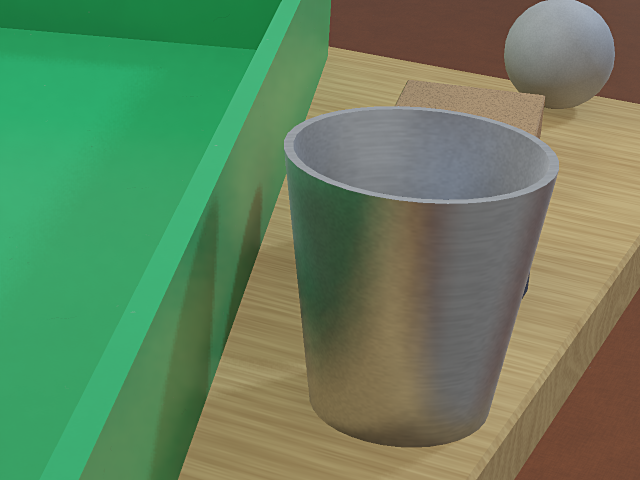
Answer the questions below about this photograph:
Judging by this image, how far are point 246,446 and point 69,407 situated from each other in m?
0.06

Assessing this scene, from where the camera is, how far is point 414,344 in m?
0.48

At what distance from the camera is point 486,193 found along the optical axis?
1.724 feet

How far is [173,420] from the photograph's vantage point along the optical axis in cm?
45.6

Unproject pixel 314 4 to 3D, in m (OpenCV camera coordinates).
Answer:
(-0.003, -0.116, 0.773)

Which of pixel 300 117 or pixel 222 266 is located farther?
pixel 300 117

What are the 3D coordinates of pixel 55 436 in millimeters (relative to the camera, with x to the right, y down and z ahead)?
(-82, 61, 488)

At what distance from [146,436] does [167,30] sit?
0.50 meters

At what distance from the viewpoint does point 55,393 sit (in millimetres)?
512

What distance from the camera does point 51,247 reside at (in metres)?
0.62

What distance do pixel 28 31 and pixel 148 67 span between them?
0.298 feet

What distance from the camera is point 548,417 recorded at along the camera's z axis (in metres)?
0.57

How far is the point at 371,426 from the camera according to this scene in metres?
0.50

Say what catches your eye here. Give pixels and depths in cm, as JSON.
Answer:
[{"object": "ball", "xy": [559, 53], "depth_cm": 78.7}]

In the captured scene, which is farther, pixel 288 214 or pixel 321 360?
pixel 288 214

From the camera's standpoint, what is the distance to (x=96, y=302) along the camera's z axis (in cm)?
57.5

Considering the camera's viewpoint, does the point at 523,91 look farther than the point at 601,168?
Yes

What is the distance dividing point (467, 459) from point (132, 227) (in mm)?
204
